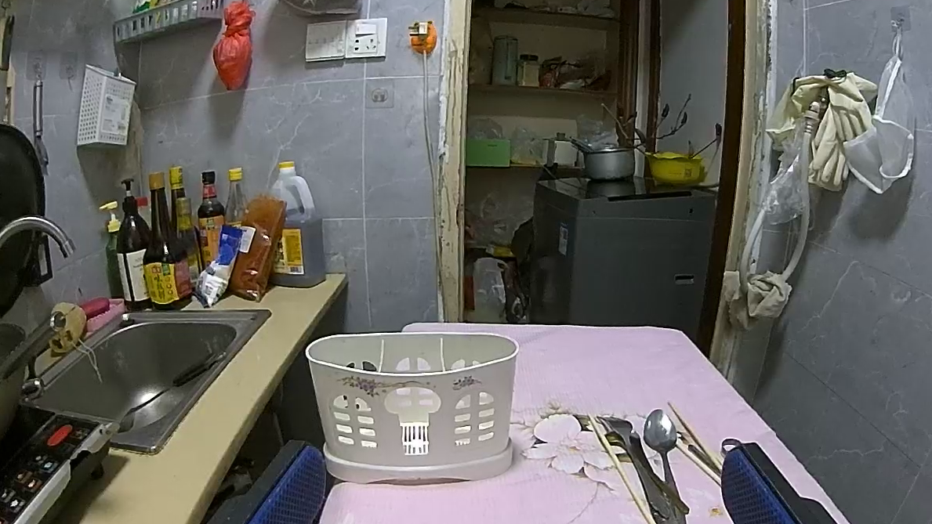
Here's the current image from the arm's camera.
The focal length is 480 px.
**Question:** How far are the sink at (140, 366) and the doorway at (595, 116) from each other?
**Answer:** Estimated: 83.5 inches.

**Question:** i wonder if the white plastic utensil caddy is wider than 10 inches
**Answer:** no

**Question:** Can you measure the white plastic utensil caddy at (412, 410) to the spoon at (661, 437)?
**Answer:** Somewhere around 10.3 inches.

